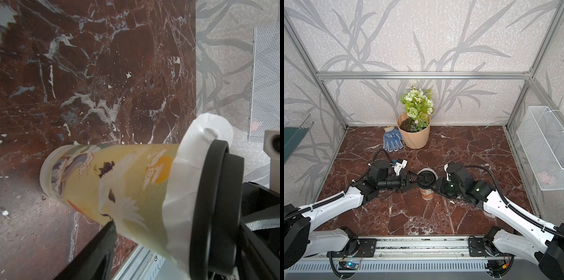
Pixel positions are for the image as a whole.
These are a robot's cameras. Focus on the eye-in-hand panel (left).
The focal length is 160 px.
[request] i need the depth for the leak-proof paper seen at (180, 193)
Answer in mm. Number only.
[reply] 77
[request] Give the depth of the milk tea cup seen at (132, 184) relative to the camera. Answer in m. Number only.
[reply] 0.102
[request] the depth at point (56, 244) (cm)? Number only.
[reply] 20.1
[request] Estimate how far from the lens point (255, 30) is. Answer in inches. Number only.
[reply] 17.0
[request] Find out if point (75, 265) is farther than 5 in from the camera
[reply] nope
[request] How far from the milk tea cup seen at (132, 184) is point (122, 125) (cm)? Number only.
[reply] 18.3
